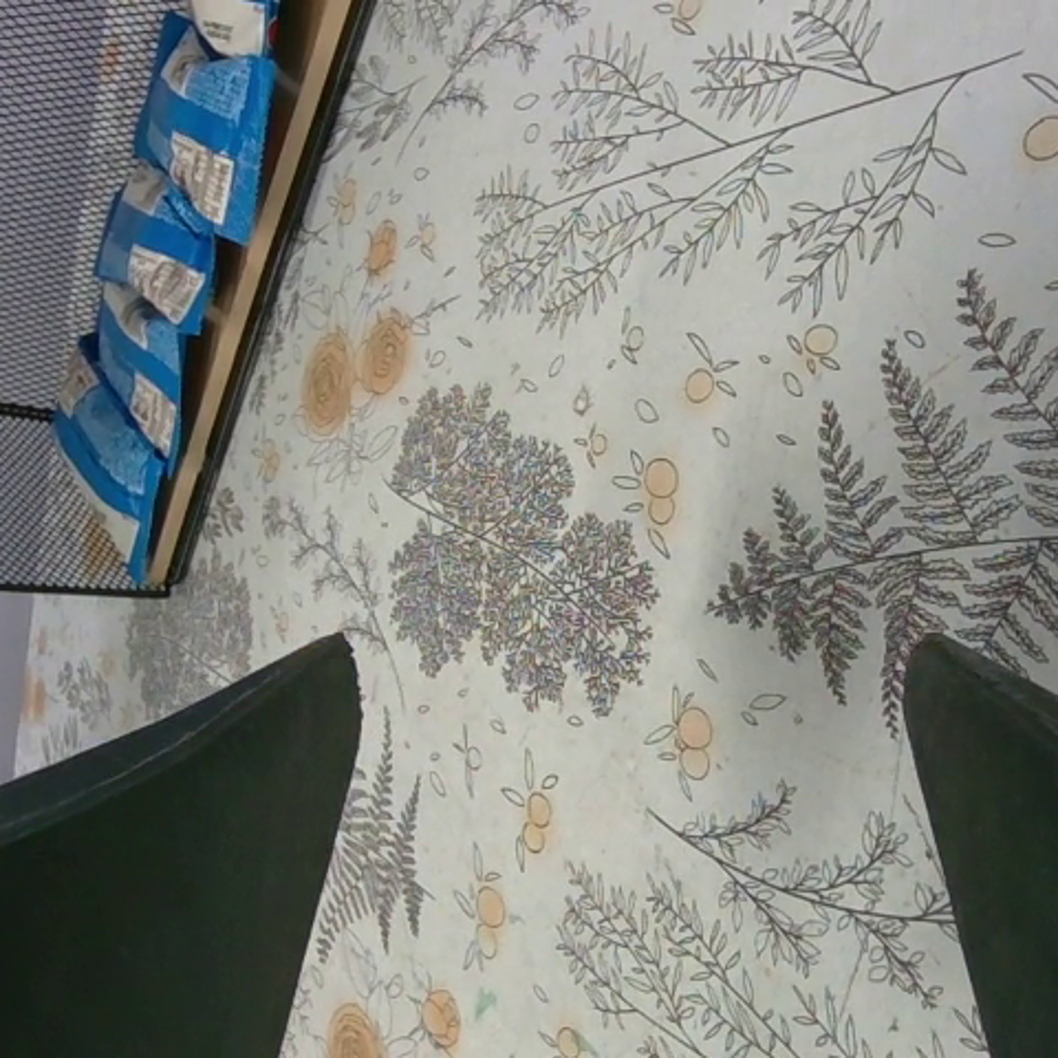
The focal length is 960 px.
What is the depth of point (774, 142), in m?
0.213
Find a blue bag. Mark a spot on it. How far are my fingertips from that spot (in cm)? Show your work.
Where the fingertips would meet: pixel (629, 657), depth ≈ 14.9 cm
Blue bag: pixel (155, 258), depth ≈ 38.3 cm
Ahead = object depth - fingertip depth = 38.3 - 14.9 = 23.4 cm
Right of the fingertips ≈ -19.3 cm
Down from the fingertips ≈ -13.2 cm
Straight-line distance = sqrt(ahead^2 + right^2 + down^2) = sqrt(23.4^2 + (-19.3)^2 + (-13.2)^2) = 33.1 cm
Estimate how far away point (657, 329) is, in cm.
23.6
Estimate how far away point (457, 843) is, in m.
0.281
